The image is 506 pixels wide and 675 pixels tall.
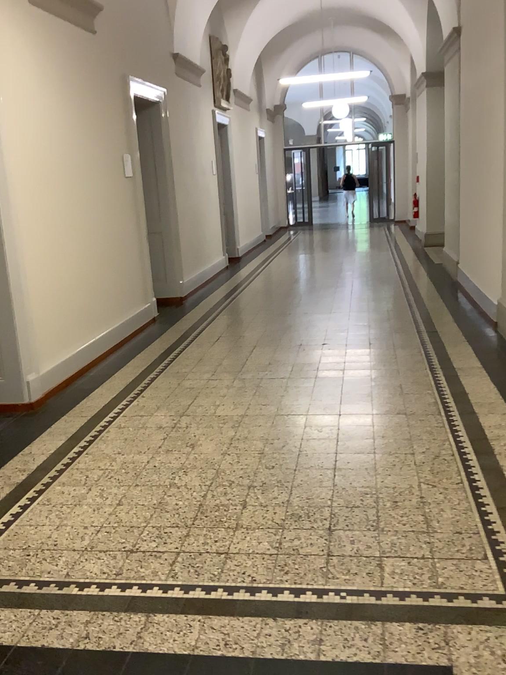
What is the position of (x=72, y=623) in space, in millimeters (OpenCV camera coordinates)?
(-618, 978, 2434)

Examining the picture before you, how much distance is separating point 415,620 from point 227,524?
3.20ft

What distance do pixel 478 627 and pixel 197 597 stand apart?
37.9 inches

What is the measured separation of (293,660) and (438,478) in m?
1.44

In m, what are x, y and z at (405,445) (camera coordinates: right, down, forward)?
(0.82, 0.58, 3.78)

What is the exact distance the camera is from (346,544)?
9.31 ft

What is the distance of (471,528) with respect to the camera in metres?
2.90

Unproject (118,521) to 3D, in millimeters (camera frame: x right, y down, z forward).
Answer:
(-596, 814, 3143)

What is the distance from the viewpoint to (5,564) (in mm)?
2849

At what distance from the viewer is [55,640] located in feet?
7.73

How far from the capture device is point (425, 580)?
2.56 metres

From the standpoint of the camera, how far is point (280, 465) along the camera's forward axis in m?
3.64

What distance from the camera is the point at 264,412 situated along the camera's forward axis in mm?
4438

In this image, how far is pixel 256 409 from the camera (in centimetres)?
450

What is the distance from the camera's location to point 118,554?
9.41 ft
